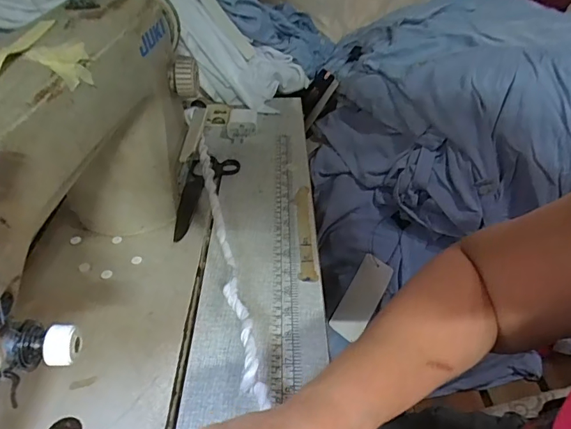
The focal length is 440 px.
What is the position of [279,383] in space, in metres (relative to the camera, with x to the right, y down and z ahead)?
(-0.005, 0.128, 0.333)

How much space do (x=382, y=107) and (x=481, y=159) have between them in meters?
0.186

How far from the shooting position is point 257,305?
39.2 centimetres

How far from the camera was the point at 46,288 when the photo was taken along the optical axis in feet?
1.356

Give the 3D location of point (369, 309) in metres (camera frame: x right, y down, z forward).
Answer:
(0.115, 0.130, 0.601)

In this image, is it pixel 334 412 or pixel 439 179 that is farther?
pixel 439 179

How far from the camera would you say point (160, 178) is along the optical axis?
1.489ft

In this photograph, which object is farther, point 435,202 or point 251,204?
point 435,202

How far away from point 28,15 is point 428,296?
0.630 meters

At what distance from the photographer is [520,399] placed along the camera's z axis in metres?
0.606

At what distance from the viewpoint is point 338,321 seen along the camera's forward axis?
2.039 ft

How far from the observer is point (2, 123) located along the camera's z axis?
0.710 ft

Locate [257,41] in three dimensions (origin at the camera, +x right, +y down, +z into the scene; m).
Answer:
(-0.048, -0.301, 0.765)

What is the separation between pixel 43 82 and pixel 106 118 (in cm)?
5.7

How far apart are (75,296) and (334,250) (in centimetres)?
34.2

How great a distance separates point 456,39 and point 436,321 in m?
0.503

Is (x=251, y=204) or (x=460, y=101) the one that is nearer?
(x=251, y=204)

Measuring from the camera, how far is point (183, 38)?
2.133 feet

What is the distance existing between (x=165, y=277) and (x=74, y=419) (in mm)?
146

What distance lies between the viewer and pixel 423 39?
68.4cm

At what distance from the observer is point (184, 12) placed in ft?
2.118

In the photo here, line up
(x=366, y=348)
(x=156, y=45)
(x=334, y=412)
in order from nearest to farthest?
(x=334, y=412), (x=366, y=348), (x=156, y=45)

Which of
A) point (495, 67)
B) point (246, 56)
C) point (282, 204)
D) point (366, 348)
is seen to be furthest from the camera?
point (246, 56)
